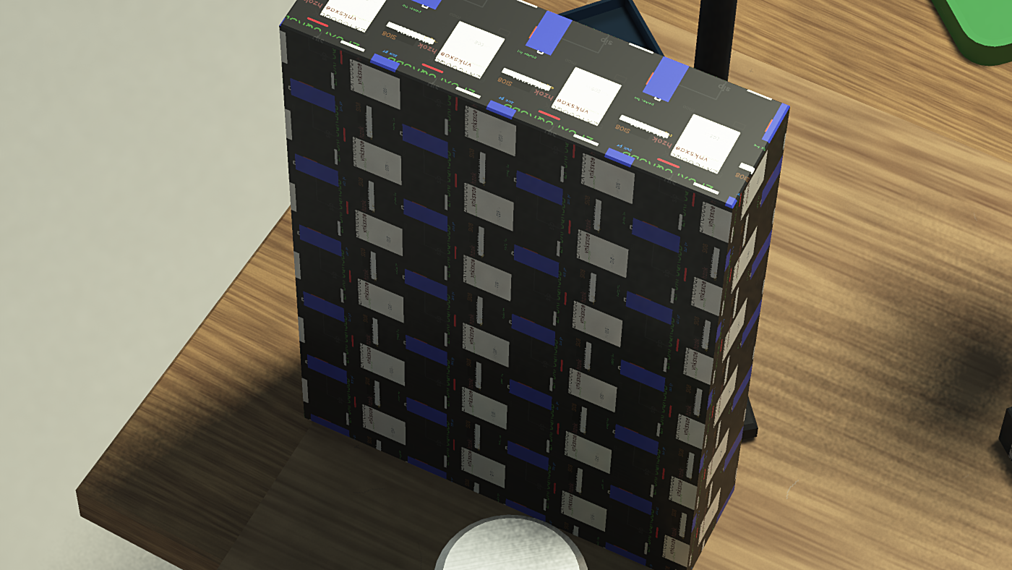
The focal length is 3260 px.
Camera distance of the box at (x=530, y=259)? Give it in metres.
1.4m
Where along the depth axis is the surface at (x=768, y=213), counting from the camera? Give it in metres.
1.3m
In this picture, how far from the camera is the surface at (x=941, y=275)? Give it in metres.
1.6m
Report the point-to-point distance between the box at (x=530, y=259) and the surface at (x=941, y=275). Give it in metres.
0.3m
